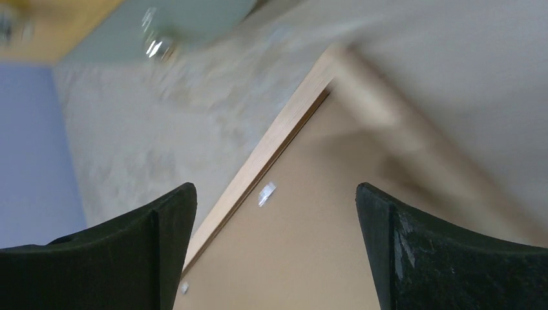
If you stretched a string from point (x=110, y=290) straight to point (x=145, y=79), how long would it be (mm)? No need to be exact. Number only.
296

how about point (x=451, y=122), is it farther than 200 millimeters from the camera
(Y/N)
N

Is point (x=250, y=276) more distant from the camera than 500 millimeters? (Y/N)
N

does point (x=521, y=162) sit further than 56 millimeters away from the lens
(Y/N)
Y

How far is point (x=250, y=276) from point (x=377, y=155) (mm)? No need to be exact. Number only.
172

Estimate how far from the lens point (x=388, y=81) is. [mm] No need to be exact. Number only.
154

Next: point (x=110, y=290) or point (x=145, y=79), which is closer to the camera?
point (x=110, y=290)

